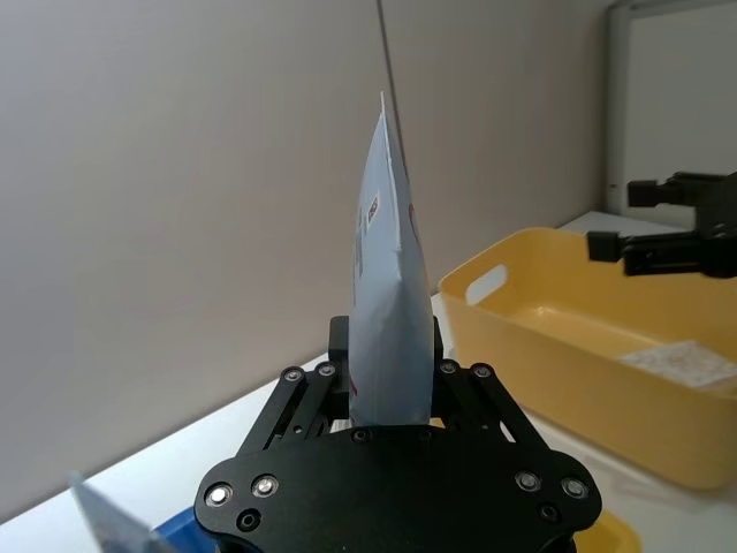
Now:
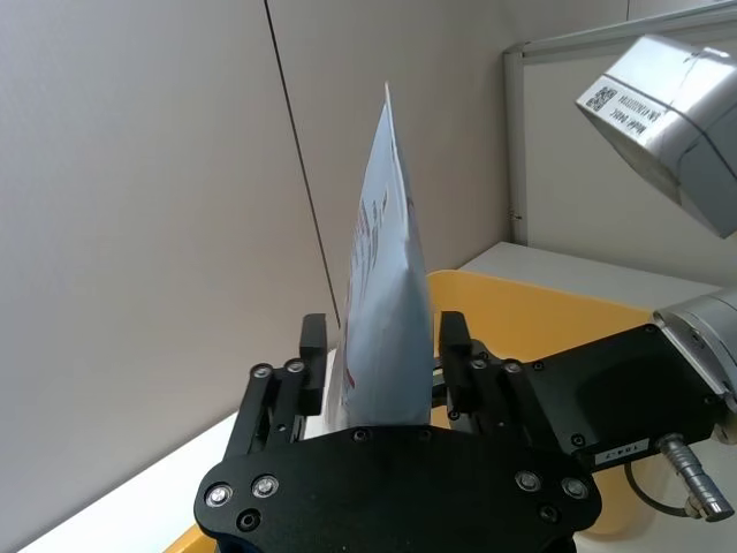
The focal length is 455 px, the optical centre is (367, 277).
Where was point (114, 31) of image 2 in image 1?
out of view
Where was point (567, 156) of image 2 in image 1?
[673, 117]
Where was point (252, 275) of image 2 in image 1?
[346, 226]
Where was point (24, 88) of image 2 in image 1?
[166, 40]
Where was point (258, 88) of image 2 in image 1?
[361, 43]
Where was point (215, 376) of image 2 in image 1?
[309, 318]
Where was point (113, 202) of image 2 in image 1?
[231, 147]
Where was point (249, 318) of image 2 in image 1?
[341, 267]
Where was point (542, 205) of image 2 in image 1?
[641, 172]
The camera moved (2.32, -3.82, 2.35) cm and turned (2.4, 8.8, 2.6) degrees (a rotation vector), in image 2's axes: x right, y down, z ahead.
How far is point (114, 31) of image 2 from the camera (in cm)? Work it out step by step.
In image 1: out of view, so can't triangulate
Estimated depth ≈ 40.4 cm
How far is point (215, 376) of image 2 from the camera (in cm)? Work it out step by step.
In image 1: (309, 318)
Lens distortion: small
With the camera's turn undone = (309, 318) rotated by (-2.4, -8.8, -2.6) degrees = (238, 343)
Shift in y = 343 - 376 = -33 px
Pixels from centre = 343 - 277 = 66 px
Depth = (focal length * move down - pixels from centre * move ahead) / shift = (455 * (-3.82) - 66 * 2.35) / (-33) = (-1738.1 - 155.1) / (-33) = -1893.2 / (-33) = 57.4 cm
